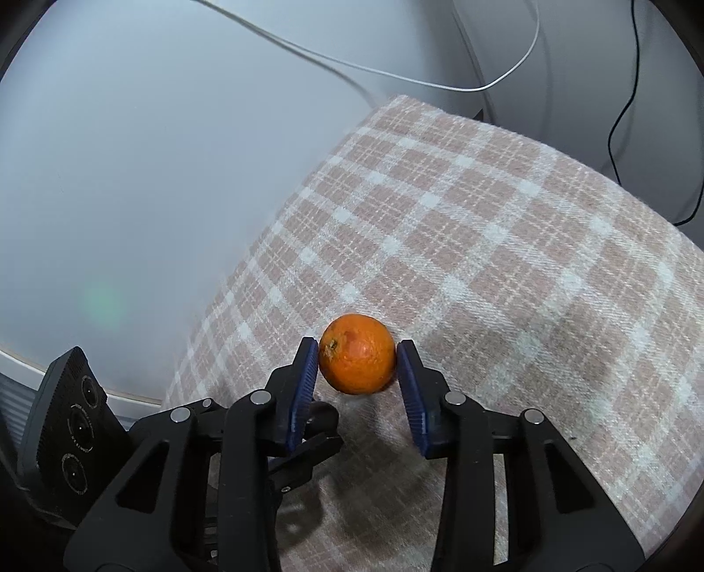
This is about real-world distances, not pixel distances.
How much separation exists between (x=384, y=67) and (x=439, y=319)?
0.247 meters

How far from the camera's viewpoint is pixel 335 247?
18.4 cm

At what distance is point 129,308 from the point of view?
0.187m

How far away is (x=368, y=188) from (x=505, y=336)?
0.444ft

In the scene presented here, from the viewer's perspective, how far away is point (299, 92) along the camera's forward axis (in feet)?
0.612

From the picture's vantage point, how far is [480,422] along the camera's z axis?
0.064 metres

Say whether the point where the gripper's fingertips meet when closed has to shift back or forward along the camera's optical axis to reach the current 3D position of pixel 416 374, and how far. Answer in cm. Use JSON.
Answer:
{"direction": "back", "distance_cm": 3.7}

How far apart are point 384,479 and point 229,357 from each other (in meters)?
0.151

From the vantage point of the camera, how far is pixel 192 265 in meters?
0.213

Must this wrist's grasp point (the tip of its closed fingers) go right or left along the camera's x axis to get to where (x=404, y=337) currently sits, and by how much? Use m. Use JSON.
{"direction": "right", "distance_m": 0.025}

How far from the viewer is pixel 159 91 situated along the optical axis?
119 millimetres

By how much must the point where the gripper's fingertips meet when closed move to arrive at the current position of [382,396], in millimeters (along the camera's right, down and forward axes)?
(13, 24, 0)

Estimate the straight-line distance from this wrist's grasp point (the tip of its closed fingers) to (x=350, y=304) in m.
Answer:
0.038

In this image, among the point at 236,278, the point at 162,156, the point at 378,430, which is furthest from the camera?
the point at 236,278

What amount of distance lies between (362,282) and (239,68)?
18.7cm

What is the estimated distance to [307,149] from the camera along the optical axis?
0.223 metres

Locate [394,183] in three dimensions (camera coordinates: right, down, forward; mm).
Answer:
(27, -66, 178)

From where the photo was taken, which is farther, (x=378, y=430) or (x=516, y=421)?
(x=378, y=430)

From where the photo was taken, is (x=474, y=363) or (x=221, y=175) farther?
(x=221, y=175)

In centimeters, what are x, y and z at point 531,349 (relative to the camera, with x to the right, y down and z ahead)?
(8.0, 3.2, 10.0)

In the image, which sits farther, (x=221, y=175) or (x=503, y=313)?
(x=221, y=175)

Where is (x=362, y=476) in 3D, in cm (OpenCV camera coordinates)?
(0.4, 10.5, 11.6)

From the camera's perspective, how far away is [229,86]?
151 millimetres

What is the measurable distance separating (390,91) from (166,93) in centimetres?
21.4

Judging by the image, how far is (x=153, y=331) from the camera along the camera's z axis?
0.705ft

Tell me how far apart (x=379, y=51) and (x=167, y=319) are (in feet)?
1.110

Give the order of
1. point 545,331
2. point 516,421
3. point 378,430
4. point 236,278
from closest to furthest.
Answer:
point 516,421, point 545,331, point 378,430, point 236,278
